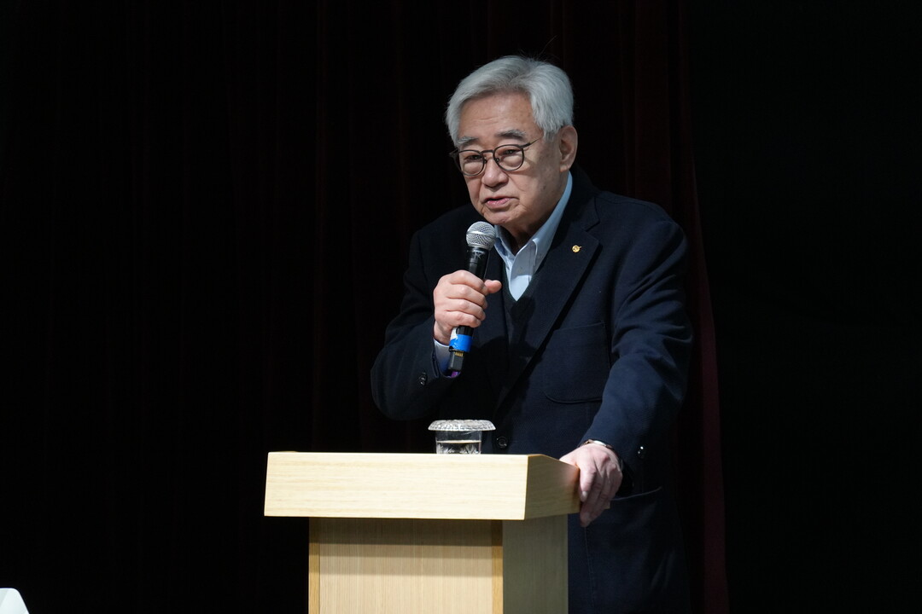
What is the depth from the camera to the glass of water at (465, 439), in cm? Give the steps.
Edges: (428, 429), (495, 429)
Physical span across the view ≈ 10.4 cm
Span in the image = 495 - 428 = 67 px
Focal length ≈ 6520 px
Distance from the camera = focal length × physical span / span in the image = 6520 × 10.4 / 67 = 1012.1 cm
